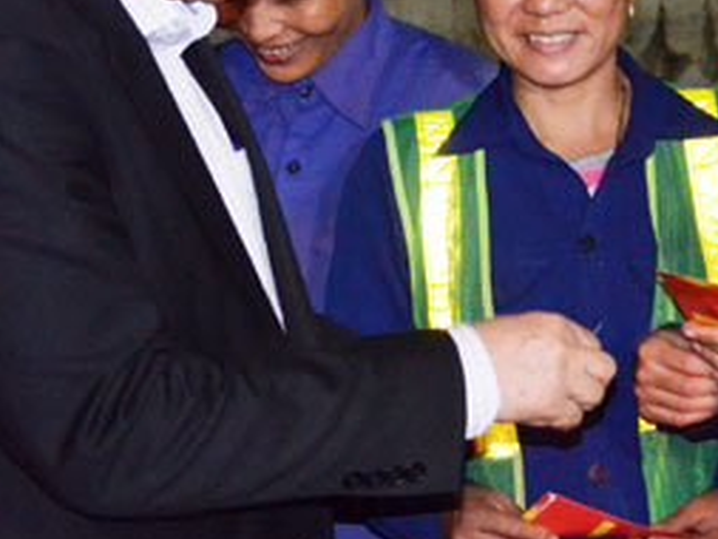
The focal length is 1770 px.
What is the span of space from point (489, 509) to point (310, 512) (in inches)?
23.2

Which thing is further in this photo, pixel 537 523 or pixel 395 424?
pixel 537 523

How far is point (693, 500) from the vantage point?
104 inches

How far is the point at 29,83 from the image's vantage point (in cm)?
179

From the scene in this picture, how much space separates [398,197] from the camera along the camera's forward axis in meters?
2.78

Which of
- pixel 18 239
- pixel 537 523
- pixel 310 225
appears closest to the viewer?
pixel 18 239

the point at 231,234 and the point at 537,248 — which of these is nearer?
the point at 231,234

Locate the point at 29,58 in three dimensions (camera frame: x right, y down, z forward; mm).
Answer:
(-325, -211, 1795)

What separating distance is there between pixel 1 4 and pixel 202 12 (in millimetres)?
358

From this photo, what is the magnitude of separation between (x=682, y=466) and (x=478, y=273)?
0.43 meters

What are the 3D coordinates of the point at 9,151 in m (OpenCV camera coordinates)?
(-0.34, -0.12, 1.76)

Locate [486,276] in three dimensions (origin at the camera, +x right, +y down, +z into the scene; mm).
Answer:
(196, 11, 2731)

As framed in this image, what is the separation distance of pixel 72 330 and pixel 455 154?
1.13m

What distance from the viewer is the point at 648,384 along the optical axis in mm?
2547

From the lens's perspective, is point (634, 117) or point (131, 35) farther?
point (634, 117)

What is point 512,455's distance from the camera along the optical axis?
2.70 meters

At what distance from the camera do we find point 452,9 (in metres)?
7.07

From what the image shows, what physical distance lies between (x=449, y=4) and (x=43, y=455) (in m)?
5.47

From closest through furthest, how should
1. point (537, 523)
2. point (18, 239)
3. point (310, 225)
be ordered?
point (18, 239), point (537, 523), point (310, 225)

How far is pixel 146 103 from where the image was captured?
190cm

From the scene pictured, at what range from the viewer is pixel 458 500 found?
261 cm

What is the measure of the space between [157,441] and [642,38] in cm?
633

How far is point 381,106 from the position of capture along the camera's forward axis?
332cm
